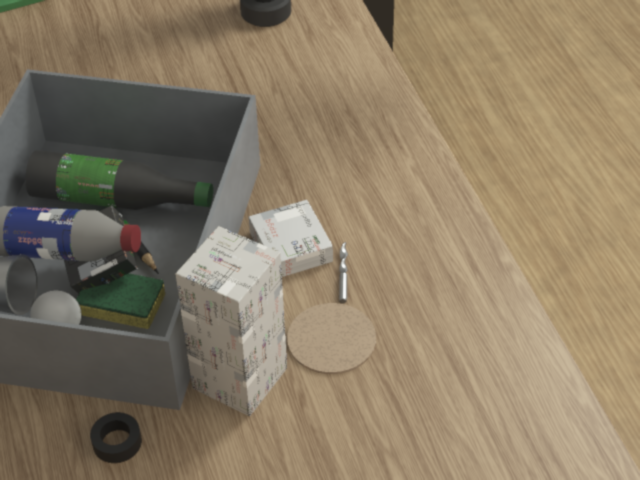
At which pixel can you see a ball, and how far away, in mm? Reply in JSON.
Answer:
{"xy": [56, 308], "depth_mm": 1435}

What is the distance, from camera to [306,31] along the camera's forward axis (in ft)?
6.14

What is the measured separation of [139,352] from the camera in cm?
134.1

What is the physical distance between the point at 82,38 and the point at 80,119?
0.24 meters

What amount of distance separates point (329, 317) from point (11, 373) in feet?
1.20

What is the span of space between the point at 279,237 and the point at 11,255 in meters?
0.32

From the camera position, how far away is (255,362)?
1353 mm

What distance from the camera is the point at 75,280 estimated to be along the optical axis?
147.9 centimetres

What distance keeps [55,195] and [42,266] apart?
101 millimetres

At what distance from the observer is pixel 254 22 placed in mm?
1873

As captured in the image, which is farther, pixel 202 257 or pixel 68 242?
pixel 68 242

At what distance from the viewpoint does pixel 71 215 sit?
1421 mm

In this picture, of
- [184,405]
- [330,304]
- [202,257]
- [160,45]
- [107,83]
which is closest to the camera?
[202,257]

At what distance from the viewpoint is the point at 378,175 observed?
165.7 centimetres

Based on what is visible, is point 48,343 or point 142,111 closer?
point 48,343

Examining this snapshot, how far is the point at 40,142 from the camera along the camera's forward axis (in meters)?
1.69

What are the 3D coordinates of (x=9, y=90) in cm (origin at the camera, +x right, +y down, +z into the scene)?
(-43.6, -21.0, 179.0)

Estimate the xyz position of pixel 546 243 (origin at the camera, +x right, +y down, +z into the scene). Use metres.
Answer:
(0.500, 0.008, 2.810)

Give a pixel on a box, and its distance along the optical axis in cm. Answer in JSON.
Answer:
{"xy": [293, 236], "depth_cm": 154.4}
